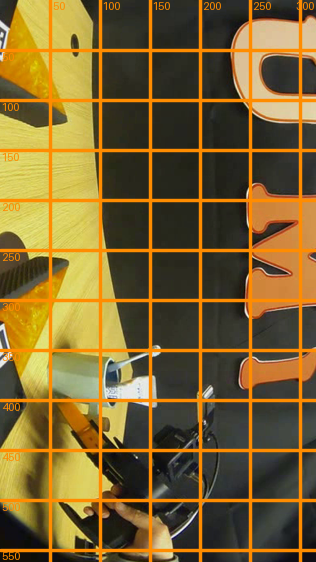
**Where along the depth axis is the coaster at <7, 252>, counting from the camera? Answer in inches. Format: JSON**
{"estimate_in": 13}

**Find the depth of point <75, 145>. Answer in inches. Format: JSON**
{"estimate_in": 20}

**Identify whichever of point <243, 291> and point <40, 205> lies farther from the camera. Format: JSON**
{"estimate": "point <243, 291>"}

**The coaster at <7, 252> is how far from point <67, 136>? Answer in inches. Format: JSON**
{"estimate_in": 12}

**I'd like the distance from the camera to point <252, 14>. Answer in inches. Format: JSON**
{"estimate_in": 13}

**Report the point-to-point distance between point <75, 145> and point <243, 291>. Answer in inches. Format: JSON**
{"estimate_in": 24}

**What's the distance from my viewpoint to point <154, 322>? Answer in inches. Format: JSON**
{"estimate_in": 32}

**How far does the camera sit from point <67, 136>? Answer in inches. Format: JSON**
{"estimate_in": 18}

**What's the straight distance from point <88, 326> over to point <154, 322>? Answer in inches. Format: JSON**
{"estimate_in": 10}

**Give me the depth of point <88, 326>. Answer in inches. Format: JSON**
{"estimate_in": 25}

